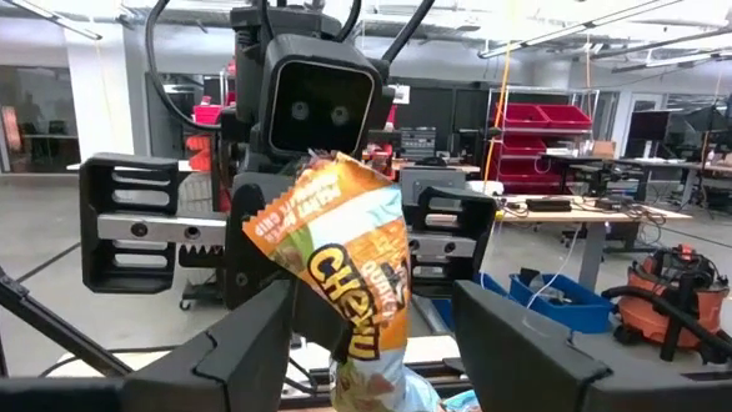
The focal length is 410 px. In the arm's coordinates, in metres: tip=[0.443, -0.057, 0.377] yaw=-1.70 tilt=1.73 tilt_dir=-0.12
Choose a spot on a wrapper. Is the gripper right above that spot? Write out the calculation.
Wrapper: pixel (330, 231)
Where the gripper would land: (372, 295)
Error right in the picture ≈ -0.011 m
Error up in the picture ≈ -0.006 m (as if seen from straight overhead; perspective puts the point's pixel above the landing spot)
Picture right, in the arm's axes = (cos(yaw), sin(yaw)) = (cos(-1.70), sin(-1.70)) = (-0.129, -0.992)
Picture up, in the arm's axes = (-sin(yaw), cos(yaw)) = (0.992, -0.129)
Move = error right * picture right + error up * picture up = -0.011 * (-0.129, -0.992) + (-0.006) * (0.992, -0.129) = (-0.005, 0.012) m
Target = tip + move = (0.443, -0.057) + (-0.005, 0.012) = (0.438, -0.045) m
Distance to move = sqrt((-0.005)^2 + 0.012^2) = 0.013 m
Lined up (within 0.02 m)? 0.013 < 0.02, so yes
